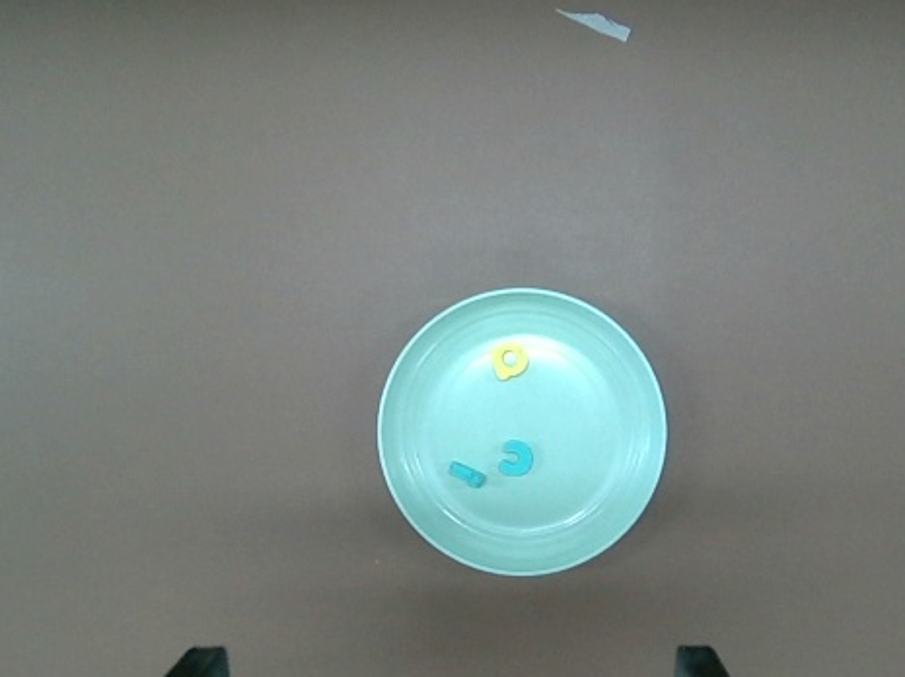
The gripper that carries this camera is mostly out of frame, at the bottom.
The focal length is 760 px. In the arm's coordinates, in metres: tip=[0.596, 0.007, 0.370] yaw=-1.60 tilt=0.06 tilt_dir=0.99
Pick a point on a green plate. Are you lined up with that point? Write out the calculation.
Green plate: pixel (520, 407)
Going straight down, the gripper lands at: (514, 434)
Error right in the image ≈ 0.004 m
Error up in the image ≈ 0.019 m
Image right, in the arm's axes = (cos(yaw), sin(yaw)) = (cos(-1.60), sin(-1.60)) = (-0.029, -1.000)
Image up, in the arm's axes = (-sin(yaw), cos(yaw)) = (1.000, -0.029)
Move = error right × image right + error up × image up = 0.004 × (-0.029, -1.000) + 0.019 × (1.000, -0.029) = (0.019, -0.005) m
Goal = tip + move = (0.596, 0.007) + (0.019, -0.005) = (0.615, 0.002) m
Distance to move = √(0.019² + (-0.005)²) = 0.01965 m
Lined up (within 0.02 m)? 0.01965 < 0.02, so yes
